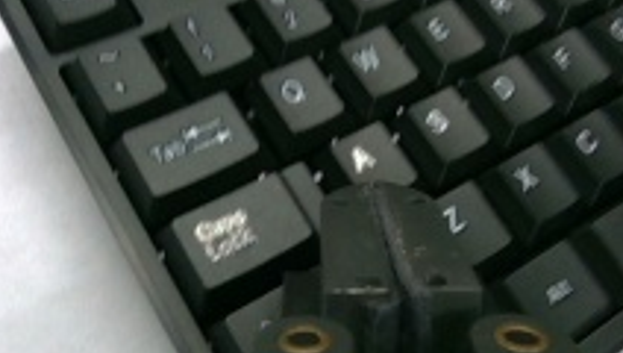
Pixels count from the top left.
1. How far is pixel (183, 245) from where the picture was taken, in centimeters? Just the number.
11.0
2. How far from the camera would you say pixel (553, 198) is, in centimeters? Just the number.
12.7
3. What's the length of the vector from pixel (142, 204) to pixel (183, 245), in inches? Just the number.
0.5
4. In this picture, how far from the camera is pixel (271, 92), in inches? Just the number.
4.9
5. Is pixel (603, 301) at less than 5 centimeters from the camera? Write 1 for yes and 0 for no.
0
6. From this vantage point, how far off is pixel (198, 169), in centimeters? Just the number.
11.6
